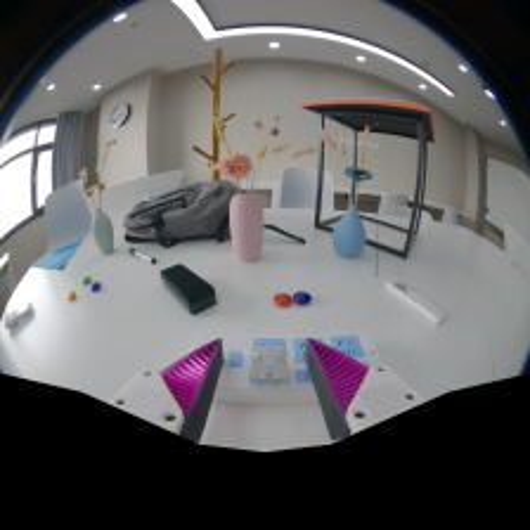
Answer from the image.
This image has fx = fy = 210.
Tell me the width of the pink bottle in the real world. 6.9cm.
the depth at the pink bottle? 43.4cm.
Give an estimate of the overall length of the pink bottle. 15.8cm.
